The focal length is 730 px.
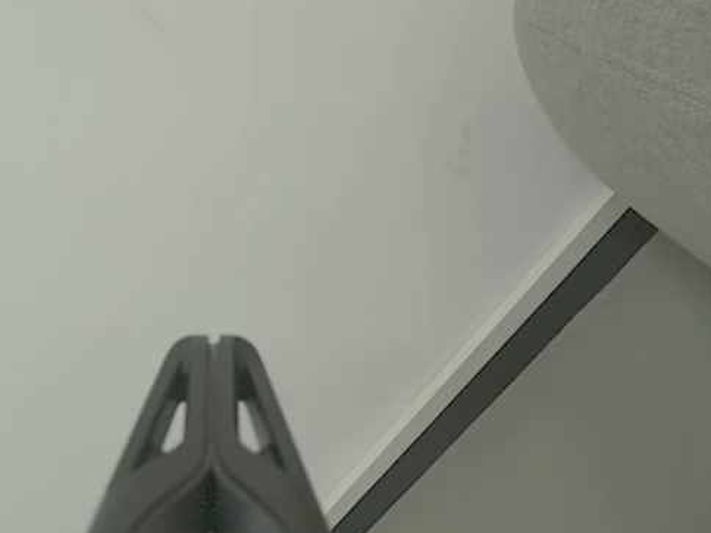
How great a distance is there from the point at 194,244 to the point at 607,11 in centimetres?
36.9

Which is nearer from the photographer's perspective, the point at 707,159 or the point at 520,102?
the point at 707,159

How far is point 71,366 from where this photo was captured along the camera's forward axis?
628 mm

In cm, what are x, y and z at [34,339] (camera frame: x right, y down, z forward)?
(-29.1, 6.6, 60.6)

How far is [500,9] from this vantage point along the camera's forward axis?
58.4 centimetres

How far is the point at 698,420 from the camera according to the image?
60.9 centimetres

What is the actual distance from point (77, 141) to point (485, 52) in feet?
1.077

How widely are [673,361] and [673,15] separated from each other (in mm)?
411

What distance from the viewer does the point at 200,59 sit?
539 millimetres

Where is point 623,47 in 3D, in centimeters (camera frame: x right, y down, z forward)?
(11.2, -9.3, 33.8)

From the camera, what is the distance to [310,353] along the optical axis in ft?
2.260

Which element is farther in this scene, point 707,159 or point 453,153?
point 453,153

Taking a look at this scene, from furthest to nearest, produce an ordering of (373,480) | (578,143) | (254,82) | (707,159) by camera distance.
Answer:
1. (373,480)
2. (254,82)
3. (578,143)
4. (707,159)

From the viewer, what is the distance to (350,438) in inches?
29.56

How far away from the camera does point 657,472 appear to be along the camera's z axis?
0.612 metres

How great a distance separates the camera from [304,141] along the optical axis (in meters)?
0.591

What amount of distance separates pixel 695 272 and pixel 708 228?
370mm

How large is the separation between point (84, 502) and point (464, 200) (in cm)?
48.7

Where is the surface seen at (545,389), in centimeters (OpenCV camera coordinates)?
(18.2, 12.3, 74.0)

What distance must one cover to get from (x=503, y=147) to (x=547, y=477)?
30.5 centimetres

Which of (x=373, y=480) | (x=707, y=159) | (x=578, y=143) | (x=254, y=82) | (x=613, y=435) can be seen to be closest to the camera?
(x=707, y=159)

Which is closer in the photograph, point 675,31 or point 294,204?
point 675,31

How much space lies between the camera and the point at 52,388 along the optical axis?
63.3cm
